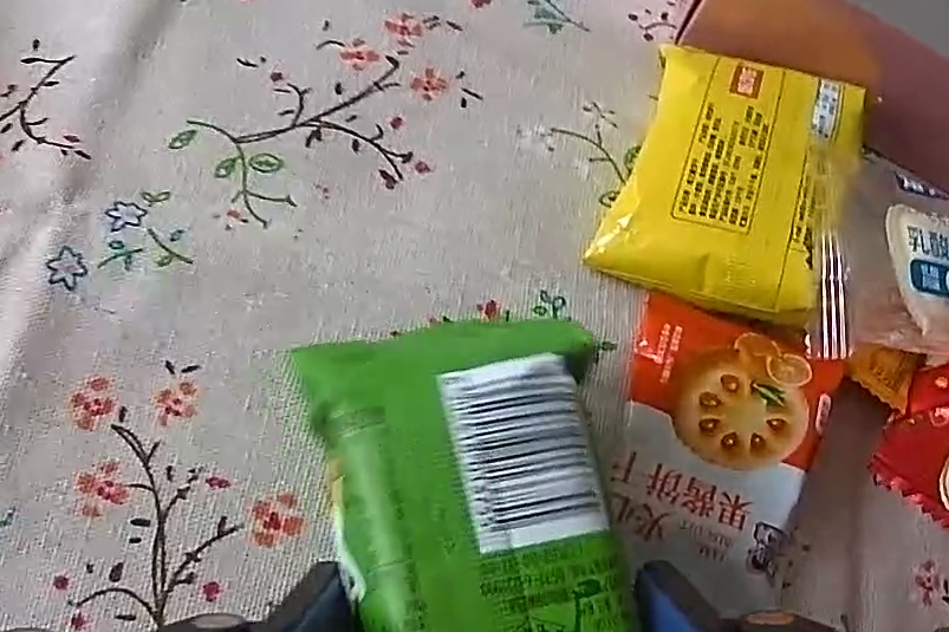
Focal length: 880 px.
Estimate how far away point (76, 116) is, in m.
0.19
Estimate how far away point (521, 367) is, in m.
0.14
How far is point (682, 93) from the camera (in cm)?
21.3
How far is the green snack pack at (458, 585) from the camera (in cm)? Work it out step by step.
Actual span ≈ 4.3 cm
Endpoints: (355, 604), (628, 556)
Span in the image = √((628 − 355)² + (604 − 556)²) = 277 px
Distance = focal length × actual span ÷ span in the image = 880 × 4.3 ÷ 277 = 13.7 cm
